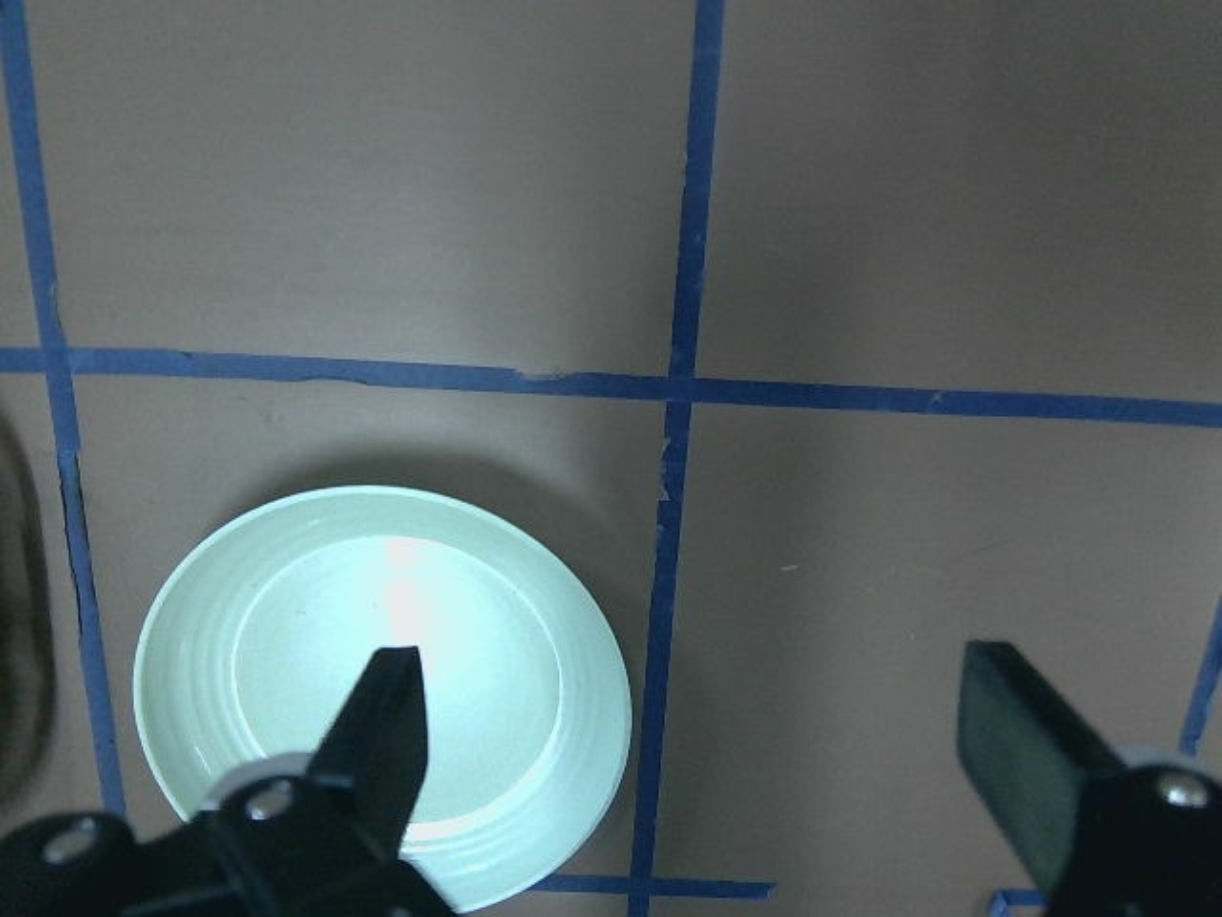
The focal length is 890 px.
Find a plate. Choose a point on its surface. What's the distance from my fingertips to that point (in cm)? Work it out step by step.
Where the fingertips would meet: at (690, 672), depth ≈ 15.9 cm
Plate: at (264, 625), depth ≈ 36.2 cm
Forward = object depth - fingertip depth = 36.2 - 15.9 = 20.3 cm
Right of the fingertips ≈ -15.8 cm
Down from the fingertips ≈ 3.0 cm
Straight-line distance = √(forward² + right² + down²) = √(20.3² + (-15.8)² + 3.0²) = 25.9 cm
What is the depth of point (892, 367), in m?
0.342
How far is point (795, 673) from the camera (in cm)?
38.0
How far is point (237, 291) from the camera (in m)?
0.331
